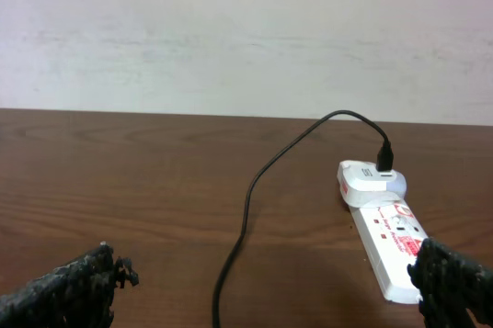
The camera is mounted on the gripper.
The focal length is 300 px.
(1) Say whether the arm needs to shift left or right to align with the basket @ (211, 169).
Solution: I don't see any basket in this image.
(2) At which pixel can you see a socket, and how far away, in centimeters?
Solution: (385, 229), 31.5cm
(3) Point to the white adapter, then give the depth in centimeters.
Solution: (370, 176), 34.0cm
